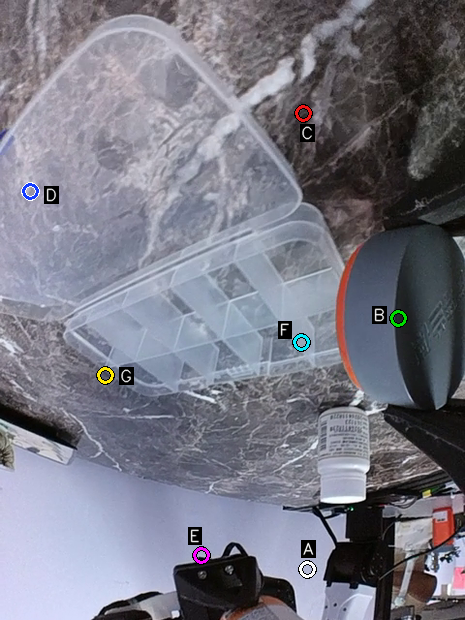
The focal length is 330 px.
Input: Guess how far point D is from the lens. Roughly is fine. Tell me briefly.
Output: Roughly 104 mm.
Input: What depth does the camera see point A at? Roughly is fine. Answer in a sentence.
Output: It's roughly 556 mm from the lens.
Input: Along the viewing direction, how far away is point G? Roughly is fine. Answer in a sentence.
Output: I'd estimate 215 mm.
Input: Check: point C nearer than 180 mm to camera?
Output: Yes.
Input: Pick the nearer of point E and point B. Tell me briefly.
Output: Going with point B.
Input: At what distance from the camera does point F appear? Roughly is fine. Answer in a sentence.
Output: The camera is 152 mm from point F.
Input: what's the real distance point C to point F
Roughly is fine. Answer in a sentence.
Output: That's roughly 102 mm.
